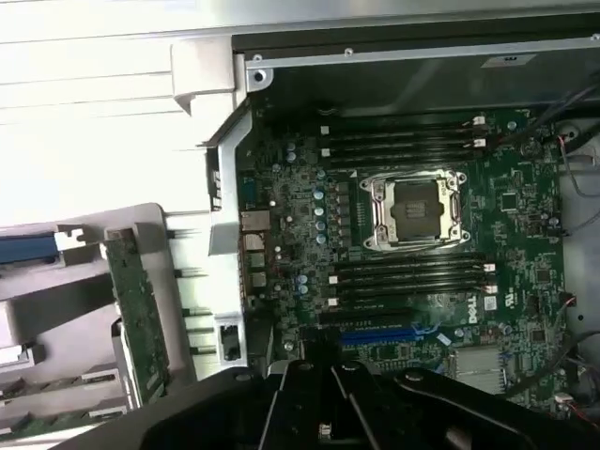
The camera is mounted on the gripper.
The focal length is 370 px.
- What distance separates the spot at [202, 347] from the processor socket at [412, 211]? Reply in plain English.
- Approximately 24.8 cm.
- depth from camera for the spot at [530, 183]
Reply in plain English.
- The depth is 35.8 cm.
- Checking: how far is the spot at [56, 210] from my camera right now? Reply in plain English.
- About 36.9 cm from the camera.
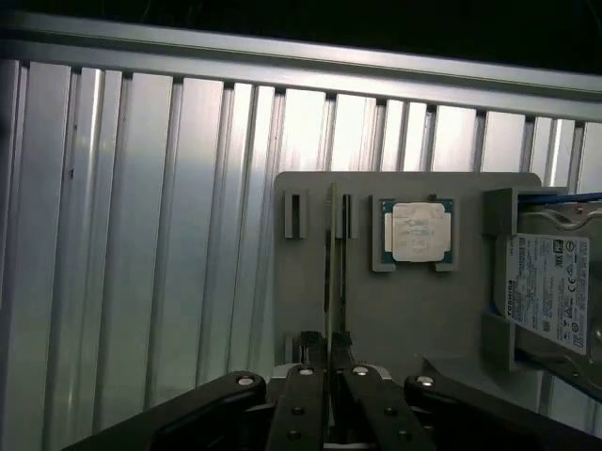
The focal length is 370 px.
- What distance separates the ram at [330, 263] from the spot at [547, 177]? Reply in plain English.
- Approximately 18.9 cm.
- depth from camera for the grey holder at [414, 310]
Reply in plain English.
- The depth is 28.6 cm.
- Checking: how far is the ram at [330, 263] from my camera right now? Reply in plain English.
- About 27.8 cm from the camera.
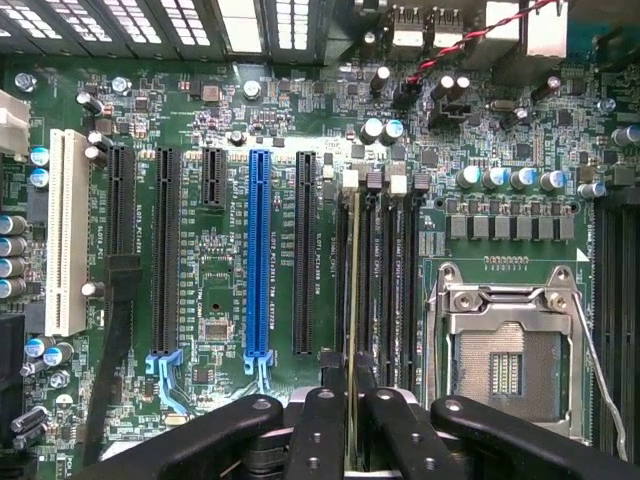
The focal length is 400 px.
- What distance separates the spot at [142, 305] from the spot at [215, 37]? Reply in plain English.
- Approximately 12.0 cm.
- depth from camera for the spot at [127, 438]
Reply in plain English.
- The depth is 17.6 cm.
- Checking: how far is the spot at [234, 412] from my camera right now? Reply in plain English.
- About 9.6 cm from the camera.
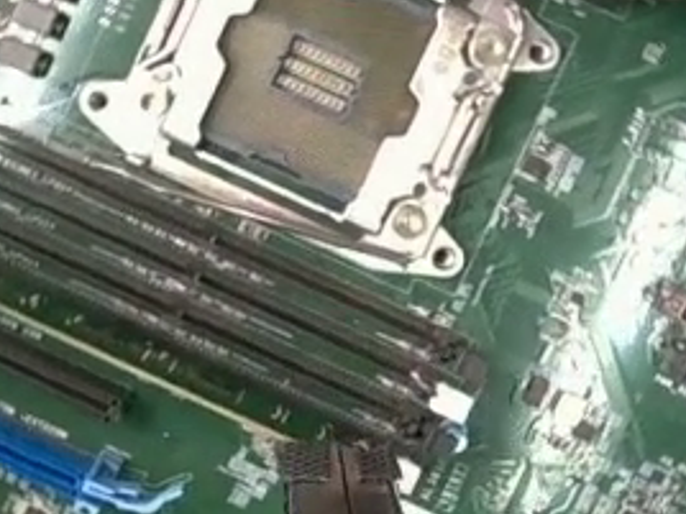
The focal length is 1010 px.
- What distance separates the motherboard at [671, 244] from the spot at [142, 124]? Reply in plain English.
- Approximately 13.6 cm.
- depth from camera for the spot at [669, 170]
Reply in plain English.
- The depth is 25.5 cm.
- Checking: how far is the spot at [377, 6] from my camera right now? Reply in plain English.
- About 24.5 cm from the camera.
